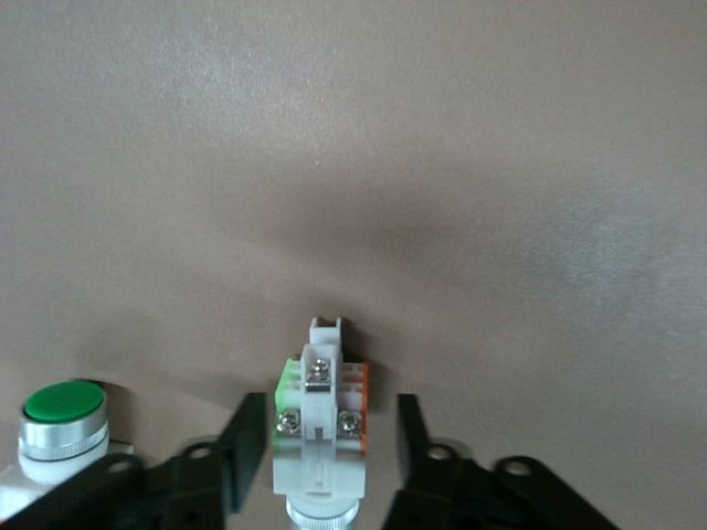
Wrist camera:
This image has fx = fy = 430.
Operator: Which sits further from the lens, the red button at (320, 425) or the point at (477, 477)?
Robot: The red button at (320, 425) is the farther one.
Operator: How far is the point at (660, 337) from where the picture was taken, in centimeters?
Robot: That's 16.1 cm.
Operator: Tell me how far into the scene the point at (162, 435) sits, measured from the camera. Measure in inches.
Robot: 6.9 in, roughly.
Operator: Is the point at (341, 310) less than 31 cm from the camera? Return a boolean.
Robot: true
